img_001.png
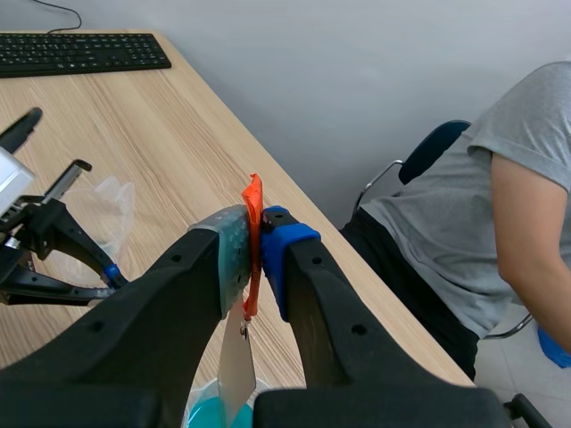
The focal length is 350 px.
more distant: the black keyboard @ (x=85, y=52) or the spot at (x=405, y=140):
The spot at (x=405, y=140).
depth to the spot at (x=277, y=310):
47.2 cm.
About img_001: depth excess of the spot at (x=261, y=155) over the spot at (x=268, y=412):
62.0 cm.
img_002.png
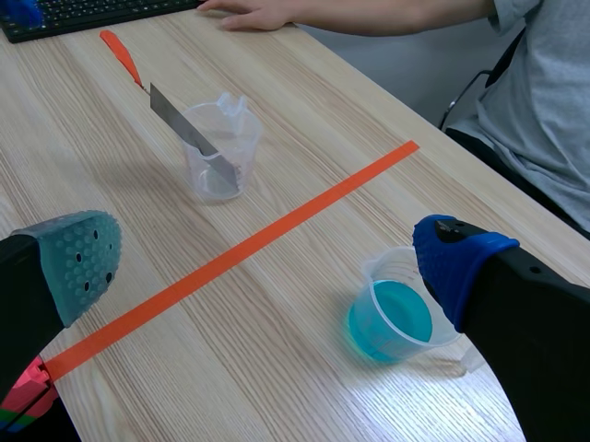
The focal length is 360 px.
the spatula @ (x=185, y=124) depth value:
38.5 cm.
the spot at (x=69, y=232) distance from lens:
8.9 cm.
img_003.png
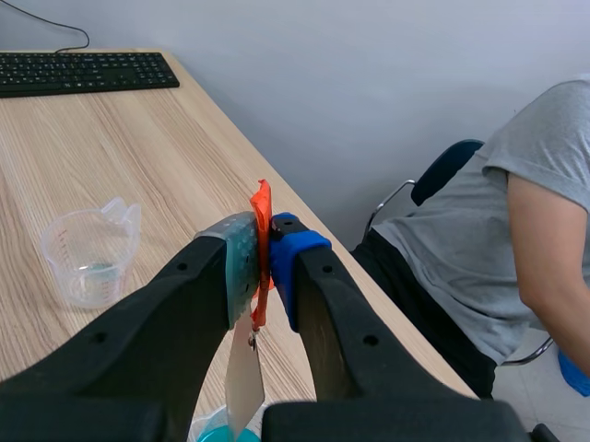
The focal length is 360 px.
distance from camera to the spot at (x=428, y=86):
85.6 cm.
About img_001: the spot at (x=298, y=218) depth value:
59.1 cm.
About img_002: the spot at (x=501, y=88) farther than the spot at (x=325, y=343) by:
43.4 cm.
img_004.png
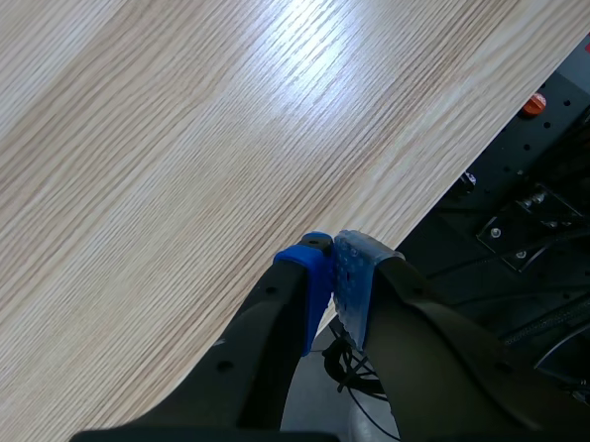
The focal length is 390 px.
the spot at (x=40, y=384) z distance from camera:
19.7 cm.
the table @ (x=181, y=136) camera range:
20.4 cm.
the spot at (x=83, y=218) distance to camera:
20.6 cm.
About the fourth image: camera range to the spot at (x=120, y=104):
21.3 cm.
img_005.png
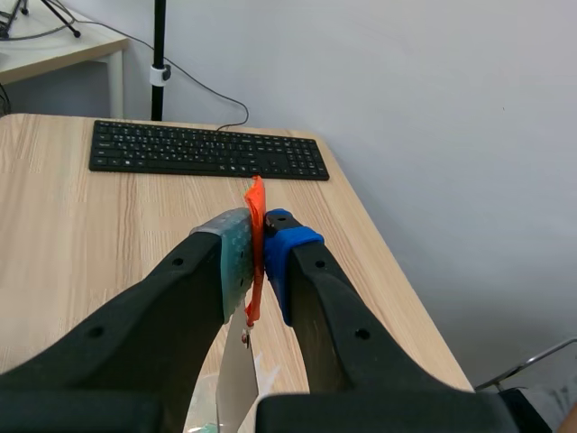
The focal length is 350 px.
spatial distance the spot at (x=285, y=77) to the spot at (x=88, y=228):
49.1 cm.
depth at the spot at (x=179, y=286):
7.9 cm.
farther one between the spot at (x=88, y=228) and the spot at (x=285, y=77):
The spot at (x=285, y=77).
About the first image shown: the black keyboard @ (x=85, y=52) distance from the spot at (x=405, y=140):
79.9 cm.
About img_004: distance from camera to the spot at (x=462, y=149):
18.1 cm.
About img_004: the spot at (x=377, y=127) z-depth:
18.9 cm.
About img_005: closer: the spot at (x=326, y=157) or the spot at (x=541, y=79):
The spot at (x=541, y=79).
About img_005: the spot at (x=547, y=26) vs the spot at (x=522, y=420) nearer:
The spot at (x=547, y=26).
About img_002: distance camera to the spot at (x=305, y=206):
45.8 cm.
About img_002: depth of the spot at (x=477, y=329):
8.9 cm.
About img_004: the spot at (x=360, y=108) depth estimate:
19.2 cm.
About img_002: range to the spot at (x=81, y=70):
54.5 cm.
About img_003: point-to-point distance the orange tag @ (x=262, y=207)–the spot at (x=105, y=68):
74.9 cm.
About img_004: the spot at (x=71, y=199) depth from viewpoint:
20.9 cm.
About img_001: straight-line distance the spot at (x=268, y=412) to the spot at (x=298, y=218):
54.9 cm.
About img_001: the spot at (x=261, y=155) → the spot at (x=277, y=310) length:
30.9 cm.
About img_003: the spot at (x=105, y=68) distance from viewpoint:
70.2 cm.
